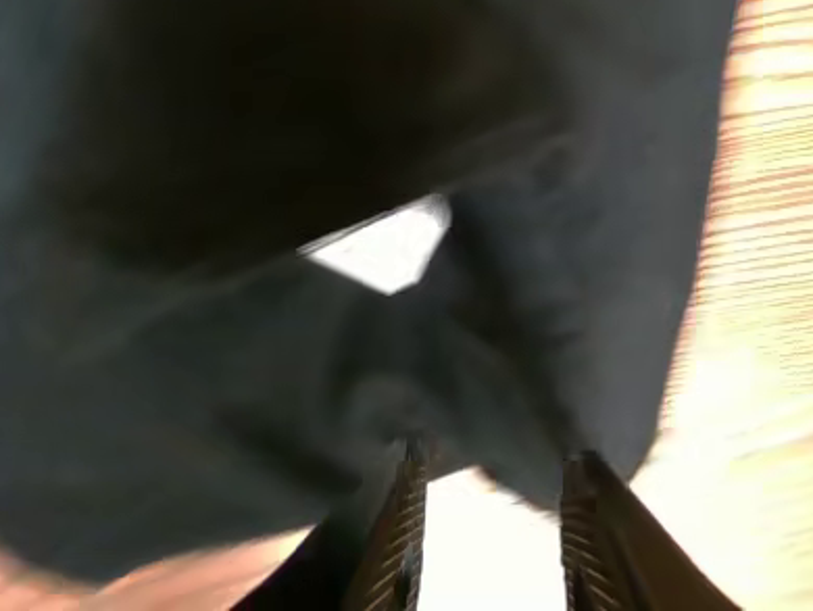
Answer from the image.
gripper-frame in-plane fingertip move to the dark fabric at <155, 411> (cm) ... left 11 and down 8
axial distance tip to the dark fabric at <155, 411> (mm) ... 102
